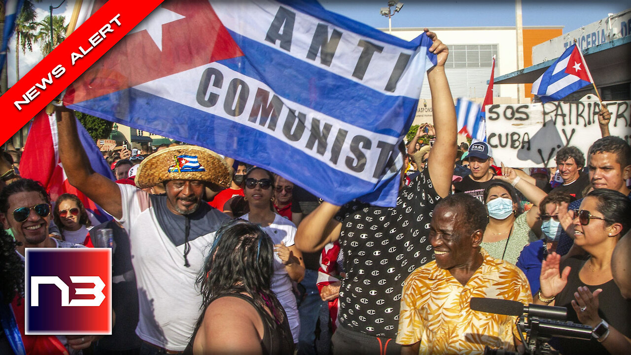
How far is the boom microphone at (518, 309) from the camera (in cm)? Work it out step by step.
Opposite edges: (469, 303), (567, 315)
Real size across the view ≈ 36.5 cm
Size in the image = √((567 − 469)² + (315 − 303)²) = 99 px
Focal length ≈ 490 px
Distance from the camera = focal length × real size ÷ size in the image = 490 × 36.5 ÷ 99 = 180.7 cm
